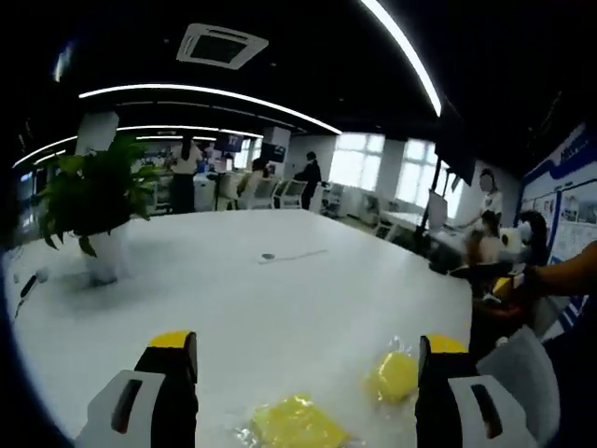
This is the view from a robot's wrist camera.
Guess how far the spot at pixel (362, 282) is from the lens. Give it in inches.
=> 21.2 in
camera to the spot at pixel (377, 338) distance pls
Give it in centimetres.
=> 33.2 cm
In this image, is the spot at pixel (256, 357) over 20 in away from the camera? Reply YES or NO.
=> NO
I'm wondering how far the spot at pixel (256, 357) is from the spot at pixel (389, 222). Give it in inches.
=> 95.2 in
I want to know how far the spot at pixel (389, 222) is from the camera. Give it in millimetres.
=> 2361 mm
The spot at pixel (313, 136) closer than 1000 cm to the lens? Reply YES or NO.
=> YES
